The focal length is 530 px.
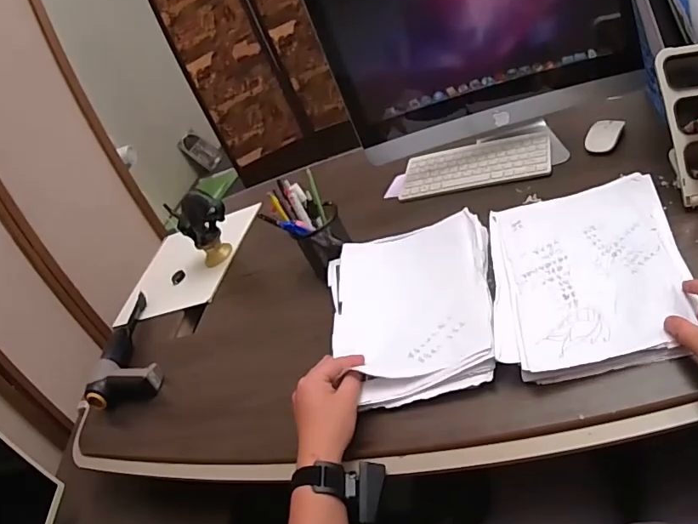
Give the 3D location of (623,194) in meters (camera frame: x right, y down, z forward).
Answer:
(0.387, -0.100, 0.673)

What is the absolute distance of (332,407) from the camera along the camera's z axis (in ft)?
1.894

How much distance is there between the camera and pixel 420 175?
0.977 meters

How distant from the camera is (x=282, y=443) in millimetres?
648

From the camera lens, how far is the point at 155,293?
112.2 cm

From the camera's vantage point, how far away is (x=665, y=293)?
0.517 meters

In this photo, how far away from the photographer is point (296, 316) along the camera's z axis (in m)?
0.865

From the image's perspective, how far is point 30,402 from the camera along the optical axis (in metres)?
1.137

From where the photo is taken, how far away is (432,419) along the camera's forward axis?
1.858ft

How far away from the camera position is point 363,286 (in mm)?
759
